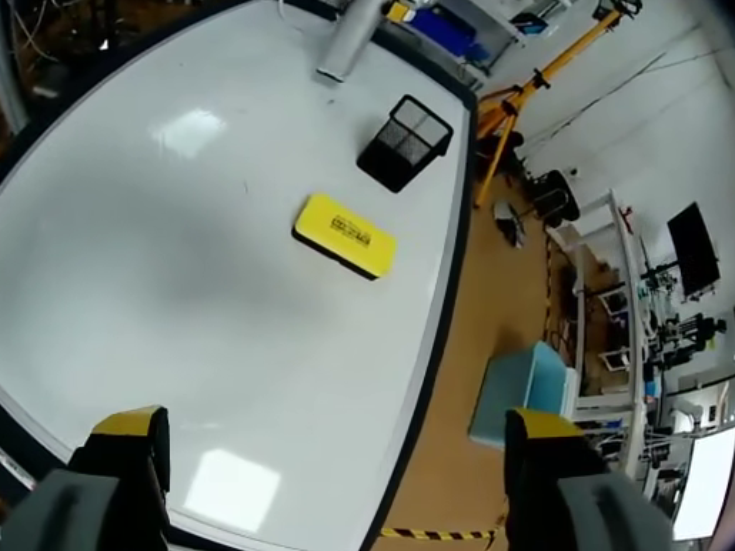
Depth to the yellow eraser at (337, 233), please. Answer in a sentence.
=> The camera is separated from the yellow eraser at (337, 233) by 30.5 centimetres.
Along whichever side is longest, how long is the yellow eraser at (337, 233)? Answer in a sentence.
=> From one end to the other, the yellow eraser at (337, 233) is roughly 11.1 centimetres.
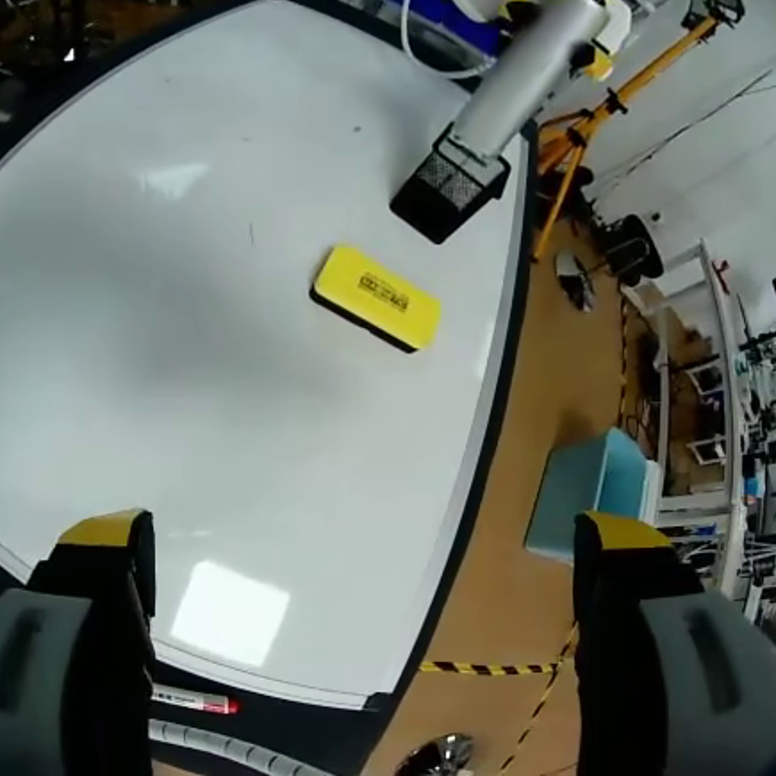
Depth to the yellow eraser at (352, 284), please. Answer in a sentence.
=> The camera is separated from the yellow eraser at (352, 284) by 30.3 centimetres.
